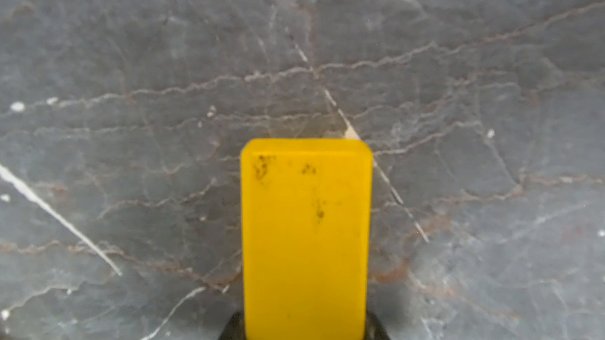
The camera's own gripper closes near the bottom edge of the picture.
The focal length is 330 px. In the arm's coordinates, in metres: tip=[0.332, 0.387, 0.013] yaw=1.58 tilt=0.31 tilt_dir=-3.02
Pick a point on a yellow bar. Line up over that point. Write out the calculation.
Yellow bar: pixel (304, 179)
Spot straight below the gripper: (315, 327)
Offset right in the picture ≈ -0.003 m
Offset up in the picture ≈ 0.046 m
Picture right, in the arm's axes = (cos(yaw), sin(yaw)) = (cos(1.58), sin(1.58)) = (-0.009, 1.000)
Picture up, in the arm's axes = (-sin(yaw), cos(yaw)) = (-1.000, -0.009)
Move = offset right · picture right + offset up · picture up = -0.003 · (-0.009, 1.000) + 0.046 · (-1.000, -0.009) = (-0.046, -0.003) m
Goal = tip + move = (0.332, 0.387) + (-0.046, -0.003) = (0.286, 0.384) m
Length of the move = √((-0.046)² + (-0.003)²) = 0.046 m
Lined up to begin with (within 0.02 m)? 0.046 ≥ 0.02, so no
